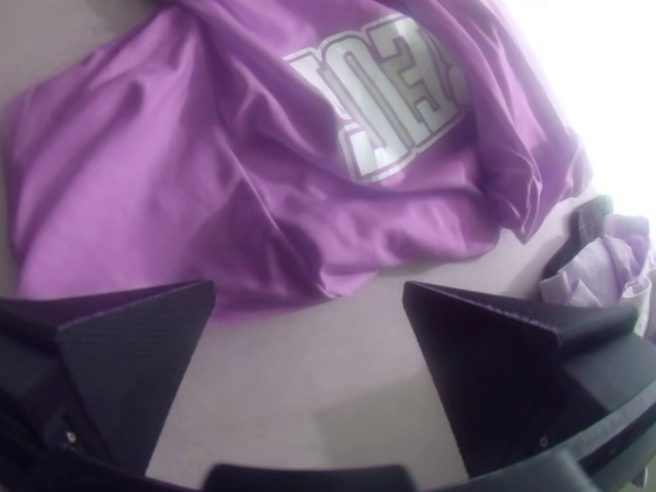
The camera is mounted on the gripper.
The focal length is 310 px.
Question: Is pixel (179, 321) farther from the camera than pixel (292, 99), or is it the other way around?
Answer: Pixel (292, 99).

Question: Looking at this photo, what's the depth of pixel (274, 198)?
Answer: ~15.1 cm.

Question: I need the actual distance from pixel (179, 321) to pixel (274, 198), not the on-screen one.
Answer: ~8.5 cm.

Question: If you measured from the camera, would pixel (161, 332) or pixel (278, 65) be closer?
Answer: Pixel (161, 332).

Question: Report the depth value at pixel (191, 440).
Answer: ~13.9 cm.

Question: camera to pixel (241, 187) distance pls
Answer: ~14.5 cm.

